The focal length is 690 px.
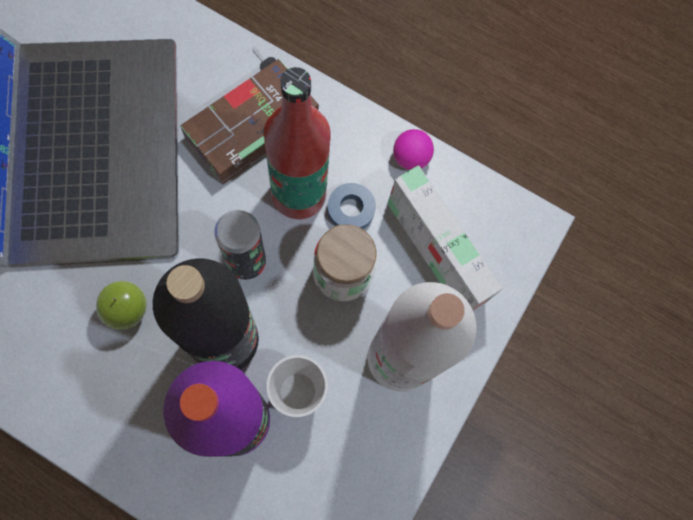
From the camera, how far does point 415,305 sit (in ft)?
2.133

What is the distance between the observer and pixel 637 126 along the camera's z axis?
1.778m

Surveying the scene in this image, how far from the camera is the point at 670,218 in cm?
171.3

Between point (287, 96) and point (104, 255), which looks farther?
point (104, 255)

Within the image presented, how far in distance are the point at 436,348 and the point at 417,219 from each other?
270 mm

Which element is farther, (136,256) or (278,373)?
(136,256)

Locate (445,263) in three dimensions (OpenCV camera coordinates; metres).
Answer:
(0.125, 0.005, 0.873)

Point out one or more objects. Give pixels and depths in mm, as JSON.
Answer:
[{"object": "box", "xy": [236, 124], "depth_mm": 940}, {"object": "can", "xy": [241, 243], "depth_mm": 796}, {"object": "jar", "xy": [345, 263], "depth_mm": 832}, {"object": "bottle", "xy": [422, 336], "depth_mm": 640}]

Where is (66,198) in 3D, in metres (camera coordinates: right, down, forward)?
(-0.375, -0.083, 0.926)

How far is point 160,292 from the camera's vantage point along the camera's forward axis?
0.652 metres

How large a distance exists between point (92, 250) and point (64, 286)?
5.9cm

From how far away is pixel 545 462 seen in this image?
5.042 feet

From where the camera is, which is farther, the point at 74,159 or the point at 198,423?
the point at 74,159

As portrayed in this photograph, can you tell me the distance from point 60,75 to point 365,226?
479 mm

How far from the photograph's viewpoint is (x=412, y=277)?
0.935 m

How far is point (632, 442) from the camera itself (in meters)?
1.559

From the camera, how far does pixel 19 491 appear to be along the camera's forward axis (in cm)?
146.0

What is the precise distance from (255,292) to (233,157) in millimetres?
183
